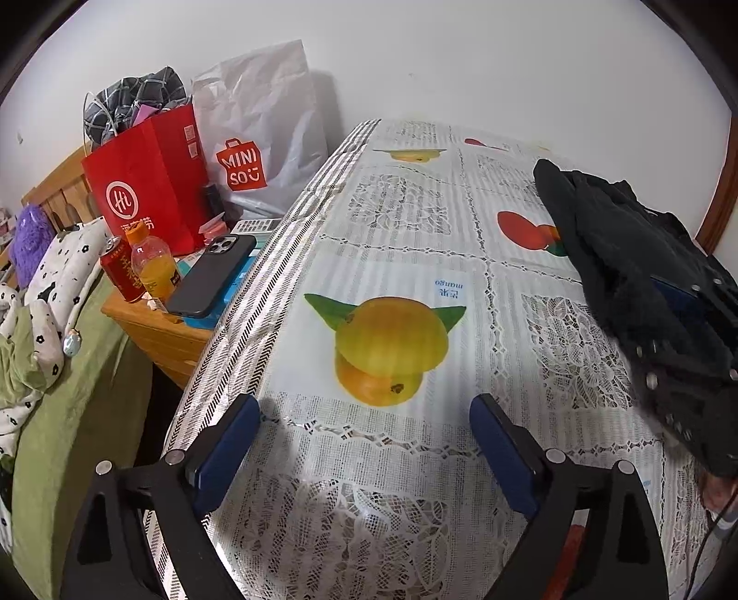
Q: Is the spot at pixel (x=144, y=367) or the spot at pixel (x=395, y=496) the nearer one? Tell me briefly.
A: Pretty sure it's the spot at pixel (x=395, y=496).
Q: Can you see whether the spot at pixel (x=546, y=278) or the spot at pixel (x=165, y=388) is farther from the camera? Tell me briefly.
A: I think the spot at pixel (x=165, y=388).
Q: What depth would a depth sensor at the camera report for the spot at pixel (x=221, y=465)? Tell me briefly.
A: The spot at pixel (x=221, y=465) sits about 7.3 cm away.
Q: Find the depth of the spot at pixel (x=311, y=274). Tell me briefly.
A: It's roughly 17.0 cm from the lens.
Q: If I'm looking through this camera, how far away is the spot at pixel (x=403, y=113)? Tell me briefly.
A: Around 42.9 cm.
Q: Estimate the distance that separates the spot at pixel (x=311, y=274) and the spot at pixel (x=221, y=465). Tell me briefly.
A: Somewhere around 12.2 cm.
